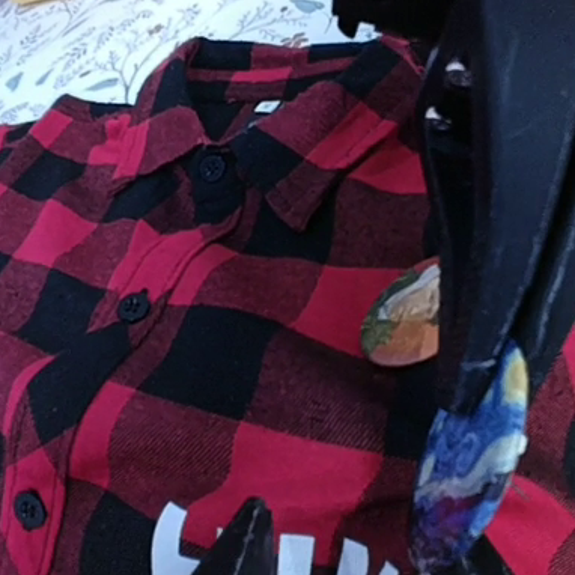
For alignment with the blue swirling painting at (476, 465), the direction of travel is right.
